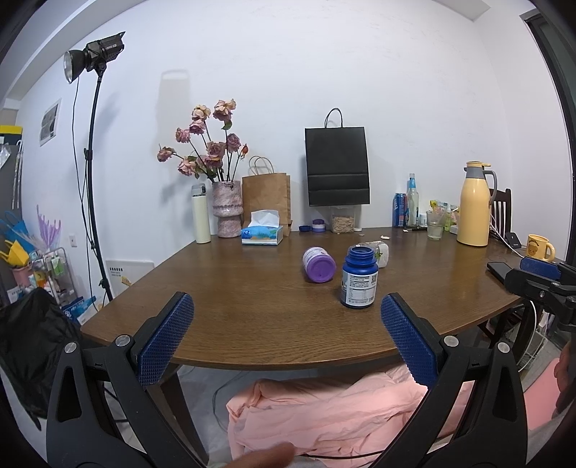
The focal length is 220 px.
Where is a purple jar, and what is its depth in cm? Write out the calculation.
Pixel: (319, 264)
Opposite edges: (307, 274), (329, 255)
Apparent size = sqrt((329 - 307)^2 + (274 - 255)^2) = 29 px
Real size: about 6.2 cm
Depth = focal length * real size / apparent size = 220 * 6.2 / 29 = 47.0 cm
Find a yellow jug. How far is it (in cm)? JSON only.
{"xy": [475, 184], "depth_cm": 58.2}
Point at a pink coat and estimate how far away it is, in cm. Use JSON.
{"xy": [327, 416], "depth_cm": 20.7}
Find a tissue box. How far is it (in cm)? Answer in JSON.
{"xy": [252, 234], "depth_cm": 78.9}
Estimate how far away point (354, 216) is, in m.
1.024
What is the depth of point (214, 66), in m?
0.869
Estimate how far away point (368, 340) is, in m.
0.270
